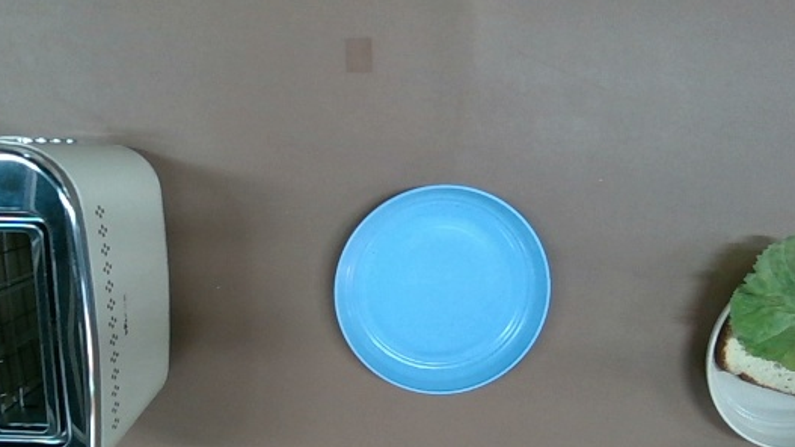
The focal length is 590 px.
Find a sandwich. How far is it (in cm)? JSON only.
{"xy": [770, 345], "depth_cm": 53.2}
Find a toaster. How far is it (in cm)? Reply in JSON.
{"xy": [52, 221], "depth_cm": 36.8}
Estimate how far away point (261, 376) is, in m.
0.58
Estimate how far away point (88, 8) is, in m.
0.51
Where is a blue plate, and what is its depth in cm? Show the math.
Position in the image: (444, 272)
Edges: (335, 289), (549, 289)
Apparent size = 549 - 335 = 214 px
Physical size ≈ 19.9 cm
Distance from the camera = focal length * physical size / apparent size = 590 * 19.9 / 214 = 54.9 cm
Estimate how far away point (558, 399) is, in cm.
58.6
